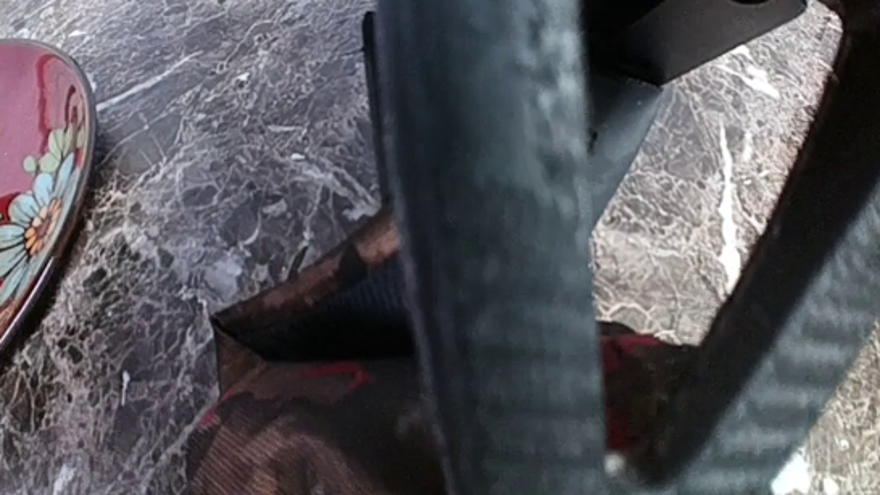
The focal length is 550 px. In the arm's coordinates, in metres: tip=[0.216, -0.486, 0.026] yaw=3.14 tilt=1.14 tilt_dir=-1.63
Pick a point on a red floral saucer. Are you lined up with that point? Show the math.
Red floral saucer: at (41, 116)
Spot straight below the gripper: (490, 475)
Gap right in the image ≈ -0.150 m
Gap up in the image ≈ 0.087 m
Image right, in the arm's axes = (cos(yaw), sin(yaw)) = (cos(3.14), sin(3.14)) = (-1.000, 0.002)
Image up, in the arm's axes = (-sin(yaw), cos(yaw)) = (-0.002, -1.000)
Move = gap right × image right + gap up × image up = -0.150 × (-1.000, 0.002) + 0.087 × (-0.002, -1.000) = (0.150, -0.087) m
New position = tip + move = (0.216, -0.486) + (0.150, -0.087) = (0.366, -0.573) m
Distance to move = √(0.150² + (-0.087)²) = 0.173 m
Lined up (within 0.02 m)? 0.173 ≥ 0.02, so no
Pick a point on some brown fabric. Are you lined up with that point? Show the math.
Brown fabric: at (337, 474)
Spot straight below the gripper: (490, 475)
Gap right in the image ≈ -0.023 m
Gap up in the image ≈ -0.011 m
Image right, in the arm's axes = (cos(yaw), sin(yaw)) = (cos(3.14), sin(3.14)) = (-1.000, 0.002)
Image up, in the arm's axes = (-sin(yaw), cos(yaw)) = (-0.002, -1.000)
Move = gap right × image right + gap up × image up = -0.023 × (-1.000, 0.002) + (-0.011) × (-0.002, -1.000) = (0.023, 0.011) m
New position = tip + move = (0.216, -0.486) + (0.023, 0.011) = (0.239, -0.475) m
Distance to move = √(0.023² + 0.011²) = 0.025 m
Lined up (within 0.02 m)? 0.025 ≥ 0.02, so no
